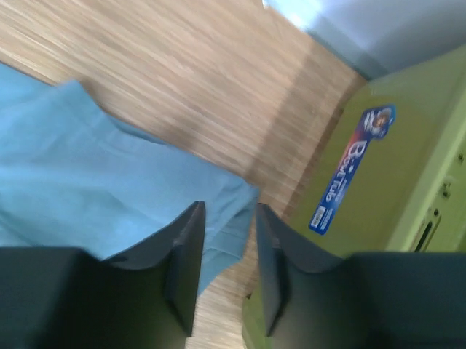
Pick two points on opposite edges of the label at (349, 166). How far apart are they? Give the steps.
Real size ≈ 12.2 cm
Edges: (313, 231), (384, 106)
Apparent size = sqrt((384 - 313)^2 + (231 - 106)^2) = 144 px
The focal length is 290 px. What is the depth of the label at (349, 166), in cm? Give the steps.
Distance = focal length * real size / apparent size = 290 * 12.2 / 144 = 24.6 cm
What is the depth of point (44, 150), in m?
0.25
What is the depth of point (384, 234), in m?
0.17
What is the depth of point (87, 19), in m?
0.25
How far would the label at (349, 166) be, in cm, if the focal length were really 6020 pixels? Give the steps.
Distance = focal length * real size / apparent size = 6020 * 12.2 / 144 = 510.0 cm
